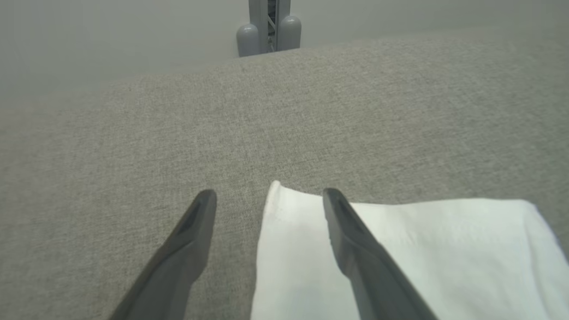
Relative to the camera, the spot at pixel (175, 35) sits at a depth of forty-four centimetres.
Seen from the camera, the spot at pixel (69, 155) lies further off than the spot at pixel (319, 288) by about four centimetres.
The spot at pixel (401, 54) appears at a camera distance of twenty-three centimetres.
